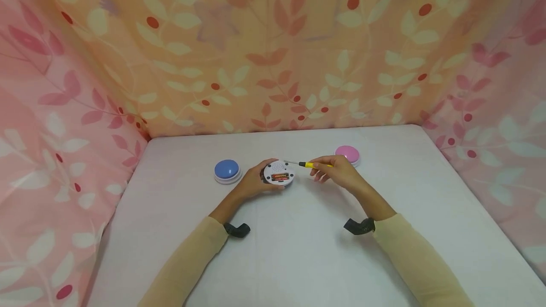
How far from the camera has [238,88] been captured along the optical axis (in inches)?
23.20

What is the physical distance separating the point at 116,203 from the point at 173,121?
32.3 centimetres

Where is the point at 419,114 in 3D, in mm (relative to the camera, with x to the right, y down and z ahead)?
(534, -160, 732)

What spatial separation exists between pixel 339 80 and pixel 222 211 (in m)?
0.518

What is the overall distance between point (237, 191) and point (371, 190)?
31.2 centimetres

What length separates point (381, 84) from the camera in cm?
60.2

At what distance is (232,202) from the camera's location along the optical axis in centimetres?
49.5

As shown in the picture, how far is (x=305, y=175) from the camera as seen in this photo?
0.606 m

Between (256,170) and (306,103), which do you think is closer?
(256,170)

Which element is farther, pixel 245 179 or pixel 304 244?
pixel 245 179

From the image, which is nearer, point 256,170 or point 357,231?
point 357,231

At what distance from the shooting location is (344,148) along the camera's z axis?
2.113 feet

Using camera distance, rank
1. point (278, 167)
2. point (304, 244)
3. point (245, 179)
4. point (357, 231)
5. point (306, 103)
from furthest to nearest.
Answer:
1. point (306, 103)
2. point (278, 167)
3. point (245, 179)
4. point (304, 244)
5. point (357, 231)

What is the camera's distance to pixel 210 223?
0.460m

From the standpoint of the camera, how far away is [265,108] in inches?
26.05

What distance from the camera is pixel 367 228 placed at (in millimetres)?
412

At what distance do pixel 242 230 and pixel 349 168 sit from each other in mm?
305

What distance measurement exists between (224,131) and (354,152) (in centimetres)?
46.8

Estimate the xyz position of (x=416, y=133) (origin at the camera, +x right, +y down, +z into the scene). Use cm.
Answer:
(51.6, -7.9, 72.0)

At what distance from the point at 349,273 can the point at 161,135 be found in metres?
0.752

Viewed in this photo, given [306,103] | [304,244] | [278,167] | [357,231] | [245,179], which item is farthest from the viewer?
[306,103]

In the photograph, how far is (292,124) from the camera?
2.388 ft

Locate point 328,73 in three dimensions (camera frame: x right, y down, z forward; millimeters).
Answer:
(157, -254, 572)
